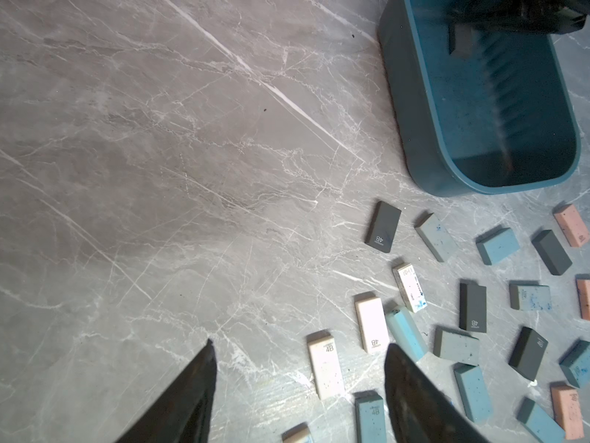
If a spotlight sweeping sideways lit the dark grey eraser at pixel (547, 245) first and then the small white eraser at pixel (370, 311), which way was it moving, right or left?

Left

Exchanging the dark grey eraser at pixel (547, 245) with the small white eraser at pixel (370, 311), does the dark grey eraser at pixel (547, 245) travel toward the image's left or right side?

Left

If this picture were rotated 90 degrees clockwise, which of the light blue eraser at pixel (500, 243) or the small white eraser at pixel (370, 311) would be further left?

The small white eraser

